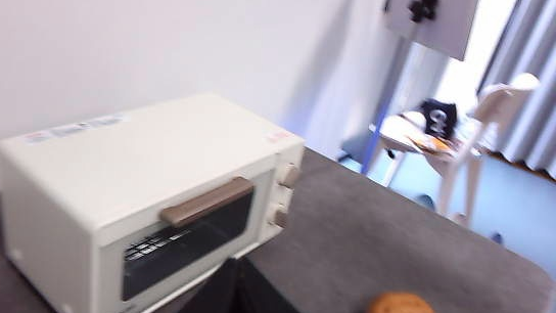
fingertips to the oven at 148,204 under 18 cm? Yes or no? no
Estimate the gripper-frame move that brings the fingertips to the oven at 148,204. left 9.5 cm, down 12.5 cm and forward 34.6 cm
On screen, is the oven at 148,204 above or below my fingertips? above
